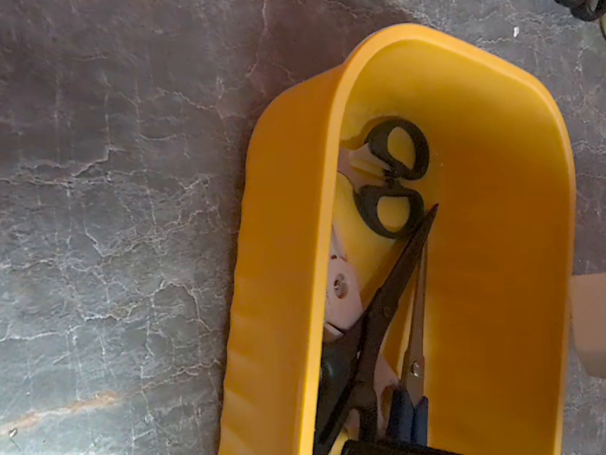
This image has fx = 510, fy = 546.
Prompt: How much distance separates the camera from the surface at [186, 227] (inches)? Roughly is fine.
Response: approximately 9 inches

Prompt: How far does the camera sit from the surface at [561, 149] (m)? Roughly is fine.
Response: approximately 0.30 meters

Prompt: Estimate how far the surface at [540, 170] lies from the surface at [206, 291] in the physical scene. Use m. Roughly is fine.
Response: approximately 0.18 meters

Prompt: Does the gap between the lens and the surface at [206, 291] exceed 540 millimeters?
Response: no

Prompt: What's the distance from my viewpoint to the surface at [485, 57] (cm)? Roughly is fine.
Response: approximately 25 centimeters

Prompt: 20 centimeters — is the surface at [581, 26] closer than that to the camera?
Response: no

